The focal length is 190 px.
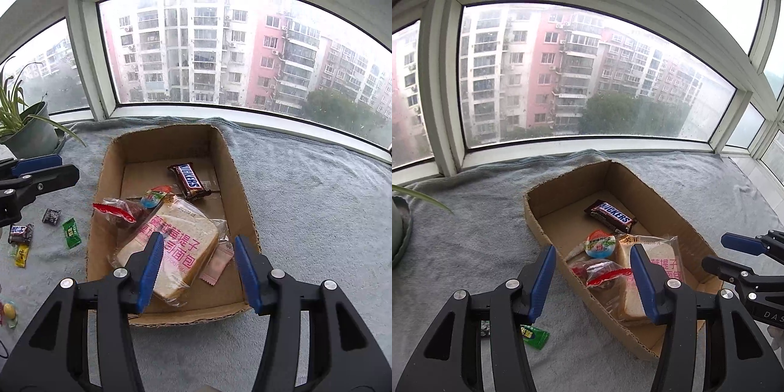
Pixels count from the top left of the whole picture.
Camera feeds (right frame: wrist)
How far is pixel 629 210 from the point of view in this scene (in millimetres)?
312

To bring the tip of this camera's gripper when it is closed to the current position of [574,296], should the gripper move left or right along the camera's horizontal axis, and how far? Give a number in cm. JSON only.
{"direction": "left", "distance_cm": 2.1}

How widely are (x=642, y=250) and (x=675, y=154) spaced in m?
0.50

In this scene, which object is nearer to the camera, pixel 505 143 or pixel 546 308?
pixel 546 308

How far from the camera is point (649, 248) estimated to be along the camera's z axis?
0.22m

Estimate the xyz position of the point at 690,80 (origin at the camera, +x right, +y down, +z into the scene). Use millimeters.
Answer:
(280, -323, 383)

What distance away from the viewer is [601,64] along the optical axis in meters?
0.29

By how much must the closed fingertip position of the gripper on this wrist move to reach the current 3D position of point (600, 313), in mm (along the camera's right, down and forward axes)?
(8, 80, 30)

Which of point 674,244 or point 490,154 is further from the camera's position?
point 490,154

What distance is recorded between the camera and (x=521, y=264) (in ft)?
0.71

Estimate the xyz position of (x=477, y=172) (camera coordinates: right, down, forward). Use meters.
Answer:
(-0.201, -0.045, 0.294)

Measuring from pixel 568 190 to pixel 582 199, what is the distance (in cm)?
4.1

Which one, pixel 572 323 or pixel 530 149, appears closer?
pixel 572 323

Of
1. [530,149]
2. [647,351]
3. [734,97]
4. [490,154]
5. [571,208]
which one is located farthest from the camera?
[734,97]

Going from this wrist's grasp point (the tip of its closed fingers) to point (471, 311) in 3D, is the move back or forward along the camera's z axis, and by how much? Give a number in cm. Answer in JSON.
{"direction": "back", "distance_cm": 7.2}

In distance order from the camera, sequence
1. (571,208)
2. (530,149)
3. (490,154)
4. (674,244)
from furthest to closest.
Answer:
(530,149) > (490,154) > (571,208) > (674,244)

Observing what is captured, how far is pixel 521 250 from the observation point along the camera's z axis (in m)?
0.23

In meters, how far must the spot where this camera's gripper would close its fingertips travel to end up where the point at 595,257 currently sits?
0.11

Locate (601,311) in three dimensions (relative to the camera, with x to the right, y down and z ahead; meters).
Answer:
(0.012, 0.108, 0.150)

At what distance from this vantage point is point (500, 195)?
0.28 m

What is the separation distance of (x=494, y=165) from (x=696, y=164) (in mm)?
562

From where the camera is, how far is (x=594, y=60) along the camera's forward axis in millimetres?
283

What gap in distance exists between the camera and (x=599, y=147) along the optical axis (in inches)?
16.22

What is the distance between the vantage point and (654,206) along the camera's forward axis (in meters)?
0.28

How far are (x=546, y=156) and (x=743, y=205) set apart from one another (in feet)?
1.93
